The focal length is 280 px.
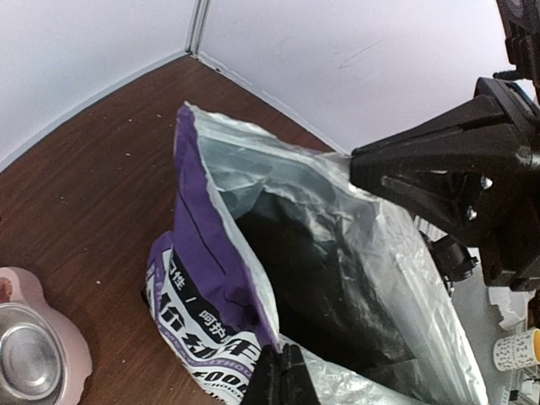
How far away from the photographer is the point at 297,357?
3.20 inches

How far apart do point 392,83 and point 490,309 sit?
2.010 feet

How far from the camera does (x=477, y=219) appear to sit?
111 millimetres

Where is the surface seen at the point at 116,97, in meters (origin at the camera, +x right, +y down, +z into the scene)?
(-0.333, -0.236, 0.493)

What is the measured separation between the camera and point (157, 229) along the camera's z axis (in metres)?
0.40

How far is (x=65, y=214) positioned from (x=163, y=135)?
228 millimetres

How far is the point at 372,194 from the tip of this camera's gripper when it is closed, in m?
0.10

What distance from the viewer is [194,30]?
24.39 inches

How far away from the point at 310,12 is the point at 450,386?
637mm

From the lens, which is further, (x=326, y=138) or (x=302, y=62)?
(x=326, y=138)

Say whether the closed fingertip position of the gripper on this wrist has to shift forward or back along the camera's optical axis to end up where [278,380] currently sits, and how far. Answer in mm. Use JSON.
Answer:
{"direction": "back", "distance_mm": 21}

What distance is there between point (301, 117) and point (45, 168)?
1.898ft

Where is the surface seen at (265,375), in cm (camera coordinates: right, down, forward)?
(-0.3, 4.6, 7.2)

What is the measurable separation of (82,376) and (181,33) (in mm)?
740

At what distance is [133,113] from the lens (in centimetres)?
48.8

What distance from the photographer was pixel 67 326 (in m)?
0.27

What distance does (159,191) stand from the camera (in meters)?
0.43

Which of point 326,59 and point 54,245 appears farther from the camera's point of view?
point 326,59

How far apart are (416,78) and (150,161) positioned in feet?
1.75

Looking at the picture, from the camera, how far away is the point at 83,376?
247mm

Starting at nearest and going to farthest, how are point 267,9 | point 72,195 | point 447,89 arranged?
point 72,195 < point 447,89 < point 267,9

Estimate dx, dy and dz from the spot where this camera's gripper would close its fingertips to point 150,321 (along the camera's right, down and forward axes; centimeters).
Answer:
(-17.0, 9.4, 24.1)

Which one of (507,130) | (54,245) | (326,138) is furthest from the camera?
(326,138)

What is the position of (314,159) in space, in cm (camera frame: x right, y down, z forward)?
(1.8, -2.6, 13.7)

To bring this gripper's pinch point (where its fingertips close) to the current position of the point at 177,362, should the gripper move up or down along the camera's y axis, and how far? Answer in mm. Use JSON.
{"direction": "down", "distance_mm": 145}

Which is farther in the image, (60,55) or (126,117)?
(126,117)

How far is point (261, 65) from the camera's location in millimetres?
637
